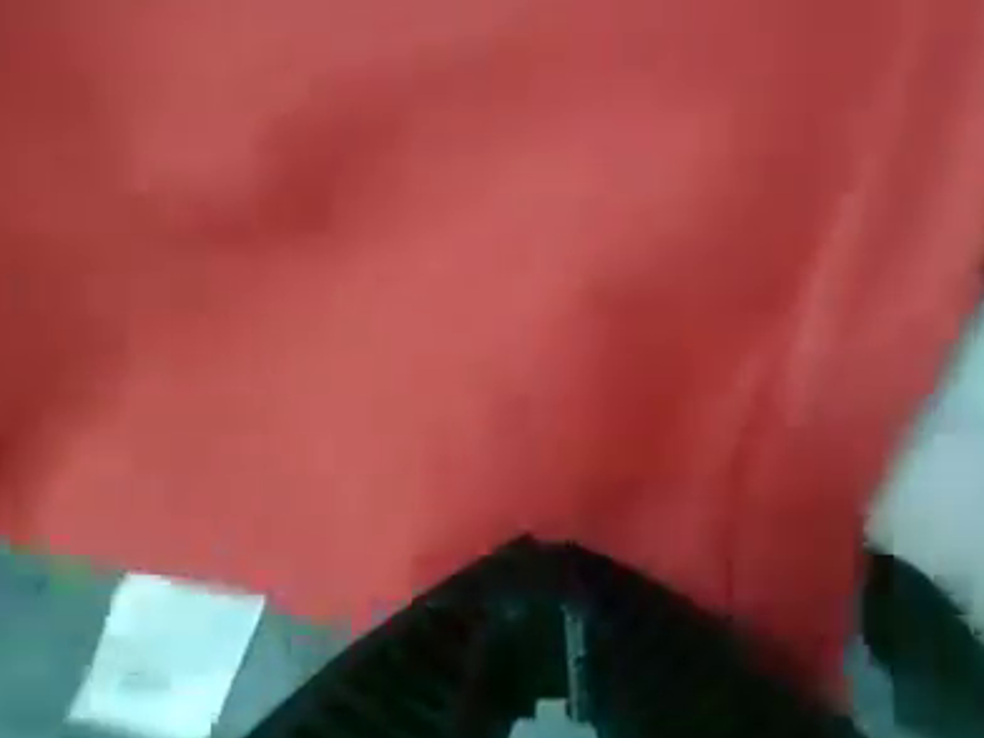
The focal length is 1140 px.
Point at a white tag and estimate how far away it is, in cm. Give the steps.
Location: (176, 636)
Opposite edges: (103, 635), (233, 684)
Apparent span = √((233 - 103)² + (684 - 635)²) = 139 px
Real span ≈ 1.9 cm
Distance = focal length × real span / apparent span = 1140 × 1.9 / 139 = 15.6 cm
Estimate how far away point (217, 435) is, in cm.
14.6
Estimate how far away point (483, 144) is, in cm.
13.5
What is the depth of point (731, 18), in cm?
12.9
